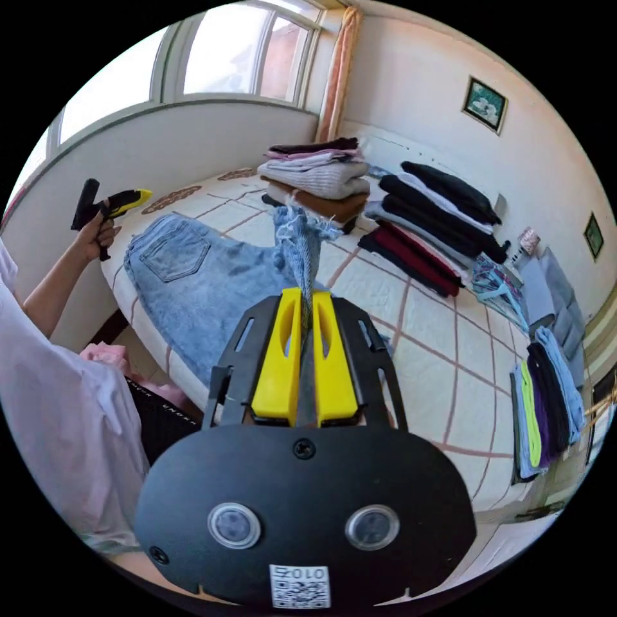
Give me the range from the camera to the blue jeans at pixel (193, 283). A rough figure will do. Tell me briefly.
Maybe 14 inches.

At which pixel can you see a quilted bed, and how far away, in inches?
(418, 360), 15 inches

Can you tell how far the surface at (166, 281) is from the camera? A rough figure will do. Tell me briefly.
Around 14 inches.

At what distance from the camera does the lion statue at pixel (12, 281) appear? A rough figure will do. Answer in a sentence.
No lion statue in view, so I can't say.

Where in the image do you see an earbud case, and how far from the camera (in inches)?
I can't spot any earbud case.

